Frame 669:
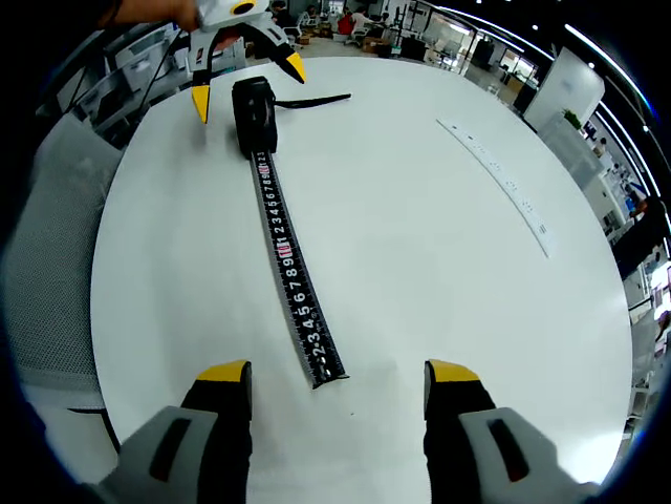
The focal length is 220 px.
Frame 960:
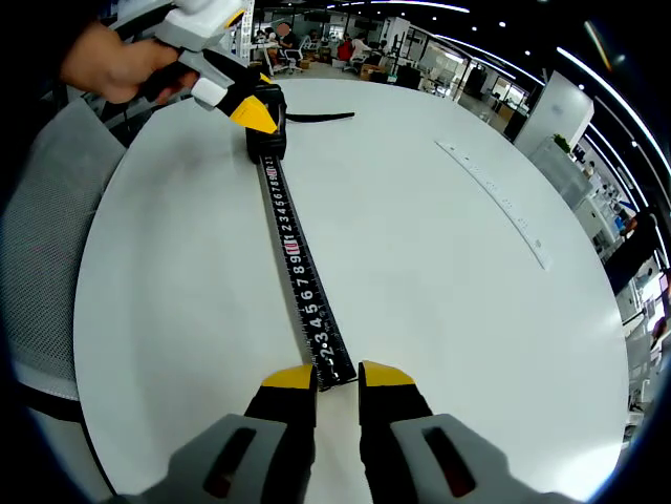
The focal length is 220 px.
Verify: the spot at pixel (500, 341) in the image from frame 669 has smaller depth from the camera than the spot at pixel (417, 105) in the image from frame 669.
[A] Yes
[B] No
A
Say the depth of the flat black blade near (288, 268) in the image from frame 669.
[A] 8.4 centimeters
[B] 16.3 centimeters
B
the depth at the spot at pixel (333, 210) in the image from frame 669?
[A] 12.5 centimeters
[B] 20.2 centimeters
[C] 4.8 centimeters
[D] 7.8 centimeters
B
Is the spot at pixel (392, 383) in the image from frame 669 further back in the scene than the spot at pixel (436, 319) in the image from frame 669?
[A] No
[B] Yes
A
